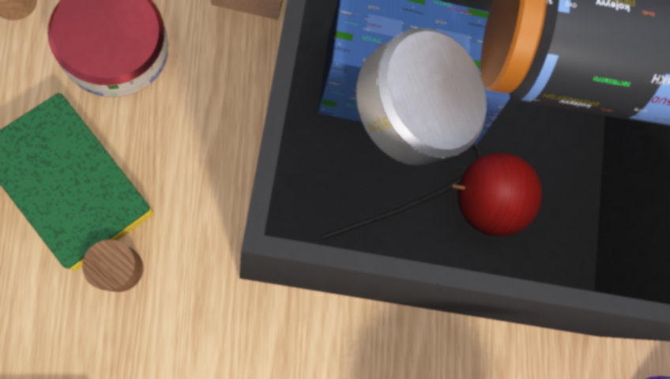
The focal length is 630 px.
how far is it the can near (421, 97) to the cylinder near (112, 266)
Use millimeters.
Around 239 millimetres.

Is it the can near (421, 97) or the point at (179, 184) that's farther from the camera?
The point at (179, 184).

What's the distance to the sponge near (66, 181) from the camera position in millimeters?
Around 451 millimetres.

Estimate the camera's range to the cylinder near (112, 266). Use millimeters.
Around 431 millimetres.

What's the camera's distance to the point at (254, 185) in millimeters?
Around 277 millimetres.

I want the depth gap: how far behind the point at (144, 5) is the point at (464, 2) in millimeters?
Around 79 millimetres.

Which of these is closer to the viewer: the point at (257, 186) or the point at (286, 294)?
The point at (257, 186).

